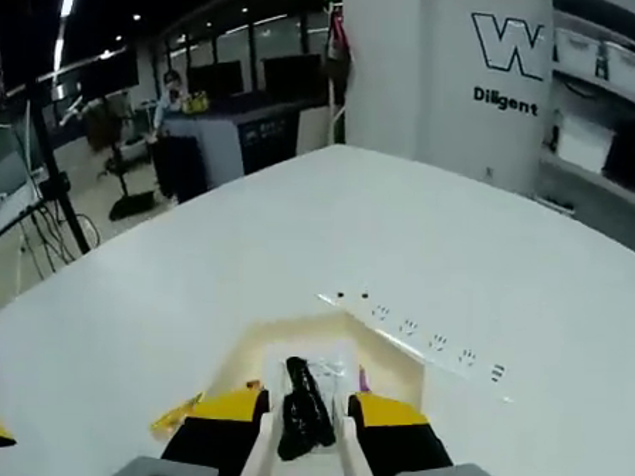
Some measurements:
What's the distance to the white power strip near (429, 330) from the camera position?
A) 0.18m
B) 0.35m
B
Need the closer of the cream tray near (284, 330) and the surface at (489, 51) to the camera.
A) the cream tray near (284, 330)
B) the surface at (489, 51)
A
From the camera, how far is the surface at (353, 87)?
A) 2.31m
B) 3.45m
A
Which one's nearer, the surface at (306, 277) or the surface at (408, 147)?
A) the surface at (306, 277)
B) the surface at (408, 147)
A
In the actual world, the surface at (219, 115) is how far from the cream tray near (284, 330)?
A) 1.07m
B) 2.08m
B
